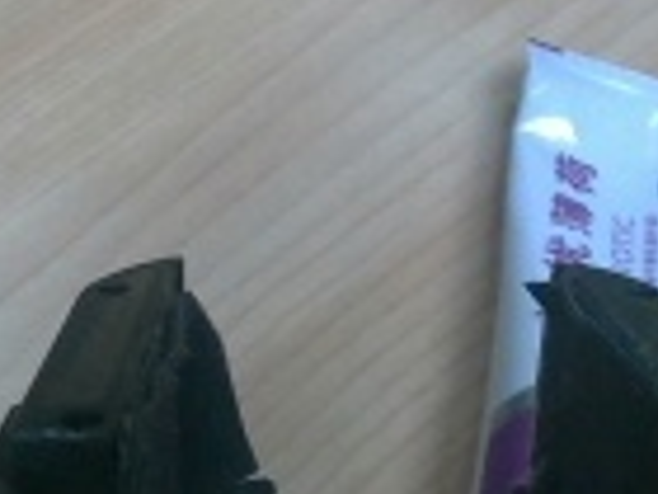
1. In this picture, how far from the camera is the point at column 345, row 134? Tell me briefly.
The depth is 20.3 centimetres.
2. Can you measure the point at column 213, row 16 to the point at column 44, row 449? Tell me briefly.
Roughly 15.1 centimetres.
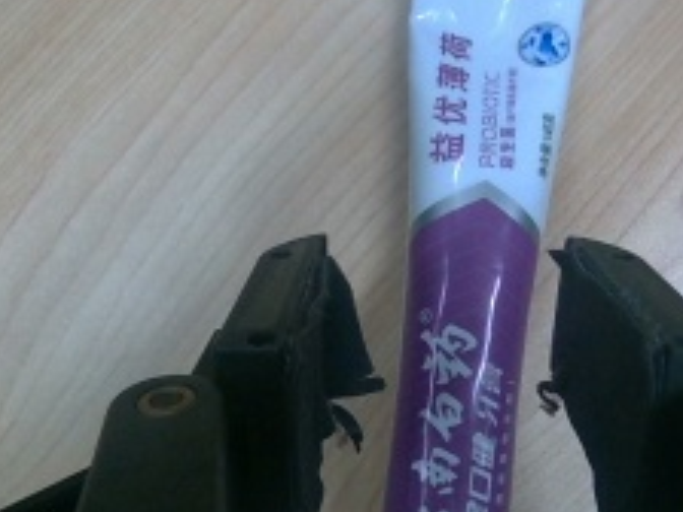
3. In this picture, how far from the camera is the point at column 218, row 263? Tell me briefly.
The depth is 18.0 centimetres.
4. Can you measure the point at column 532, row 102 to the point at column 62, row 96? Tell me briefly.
Roughly 12.9 centimetres.
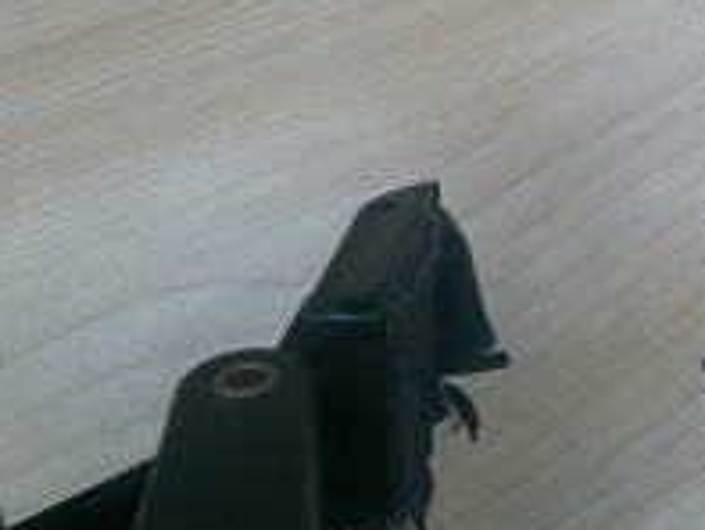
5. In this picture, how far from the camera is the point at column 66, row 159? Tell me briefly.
The depth is 19.8 centimetres.
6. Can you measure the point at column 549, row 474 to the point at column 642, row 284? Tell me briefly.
Roughly 4.5 centimetres.
